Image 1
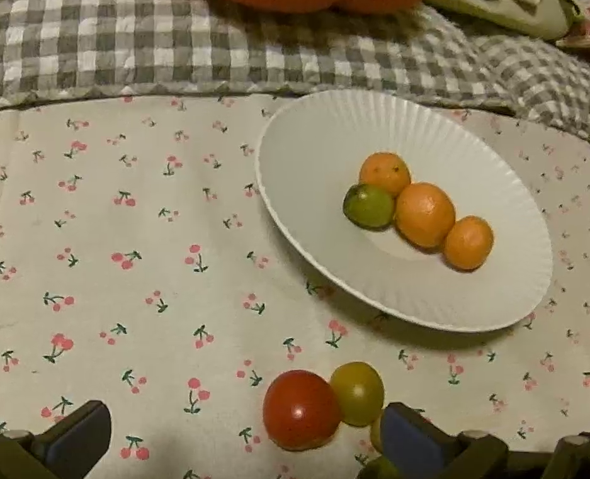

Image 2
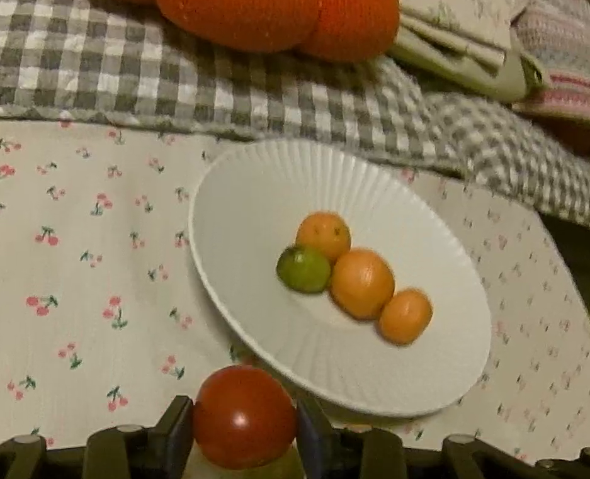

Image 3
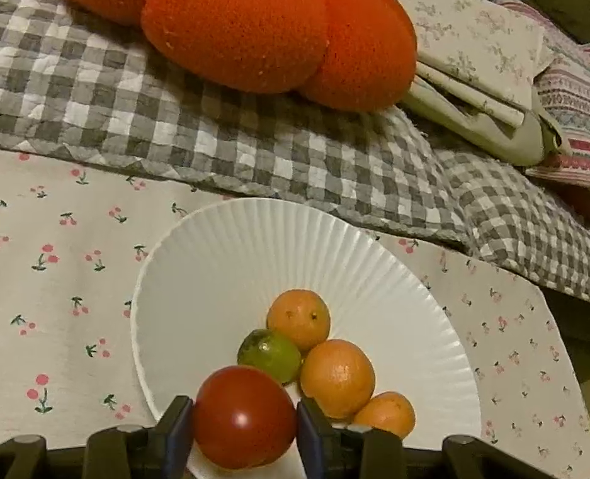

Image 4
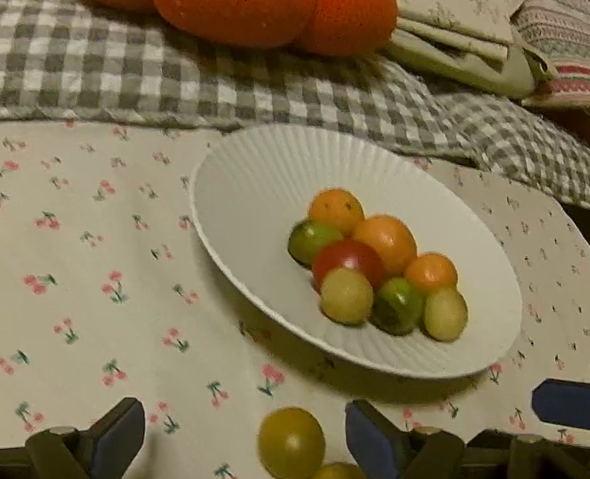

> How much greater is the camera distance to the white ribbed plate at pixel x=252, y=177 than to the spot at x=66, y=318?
89 mm
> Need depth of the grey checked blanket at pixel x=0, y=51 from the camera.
289 mm
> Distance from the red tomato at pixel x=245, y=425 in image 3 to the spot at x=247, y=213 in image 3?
165 mm
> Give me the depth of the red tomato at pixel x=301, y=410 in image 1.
198 mm
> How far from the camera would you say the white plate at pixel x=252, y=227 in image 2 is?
294 mm
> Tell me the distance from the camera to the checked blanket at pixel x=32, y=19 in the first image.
311 mm
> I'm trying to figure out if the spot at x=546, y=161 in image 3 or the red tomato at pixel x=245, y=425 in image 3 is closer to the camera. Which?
The red tomato at pixel x=245, y=425 in image 3
